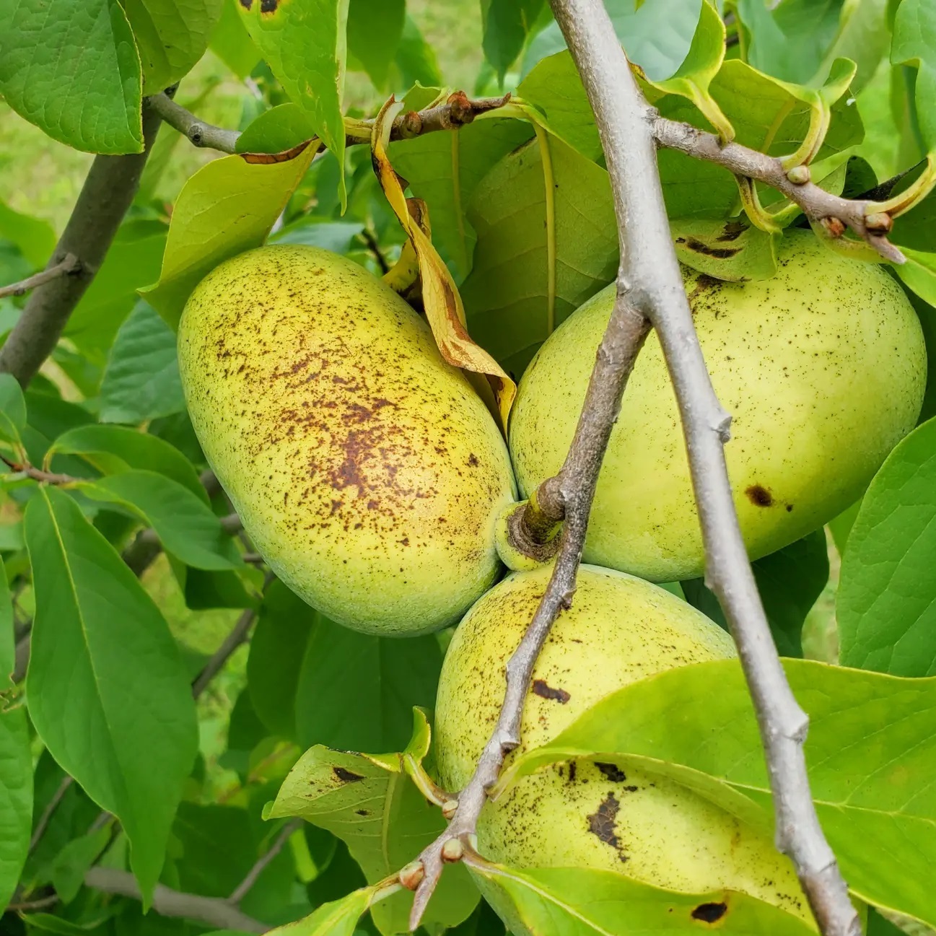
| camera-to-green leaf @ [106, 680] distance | 480mm |
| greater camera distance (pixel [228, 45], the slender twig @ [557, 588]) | pixel [228, 45] |
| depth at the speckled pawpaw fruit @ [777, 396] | 371mm |
